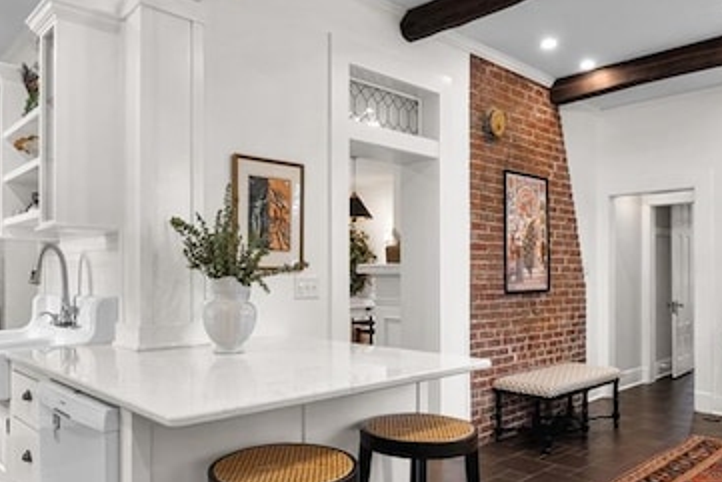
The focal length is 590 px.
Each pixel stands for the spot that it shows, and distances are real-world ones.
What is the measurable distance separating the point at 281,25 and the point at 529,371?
3.19 meters

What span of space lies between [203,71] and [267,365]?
1.50 metres

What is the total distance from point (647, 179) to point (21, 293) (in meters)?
5.30

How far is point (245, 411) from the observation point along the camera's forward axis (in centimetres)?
140

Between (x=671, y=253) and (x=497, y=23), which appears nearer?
(x=497, y=23)

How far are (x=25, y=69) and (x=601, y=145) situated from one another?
16.2ft

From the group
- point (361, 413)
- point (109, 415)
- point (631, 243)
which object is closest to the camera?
point (109, 415)

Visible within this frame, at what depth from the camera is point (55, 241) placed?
3.36 metres

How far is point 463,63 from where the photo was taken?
14.4ft

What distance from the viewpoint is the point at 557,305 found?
5.16 metres

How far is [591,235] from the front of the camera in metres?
5.68

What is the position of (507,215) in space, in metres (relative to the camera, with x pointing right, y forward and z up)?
(1.13, 4.67, 0.19)

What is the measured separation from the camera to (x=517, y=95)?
490 centimetres

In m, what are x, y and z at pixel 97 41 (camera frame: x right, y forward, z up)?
(-1.19, 2.71, 0.89)

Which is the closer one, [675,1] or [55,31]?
[55,31]

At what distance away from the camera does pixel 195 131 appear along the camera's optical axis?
276 centimetres

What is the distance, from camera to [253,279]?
241cm

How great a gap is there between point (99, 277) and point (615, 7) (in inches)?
137

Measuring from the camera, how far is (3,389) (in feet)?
7.67

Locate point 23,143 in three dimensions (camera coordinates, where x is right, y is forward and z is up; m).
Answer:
(-1.92, 3.36, 0.55)

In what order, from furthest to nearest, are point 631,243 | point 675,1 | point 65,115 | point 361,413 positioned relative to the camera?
point 631,243 > point 675,1 > point 65,115 > point 361,413

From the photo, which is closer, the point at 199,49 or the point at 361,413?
the point at 361,413

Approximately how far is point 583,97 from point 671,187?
120 cm
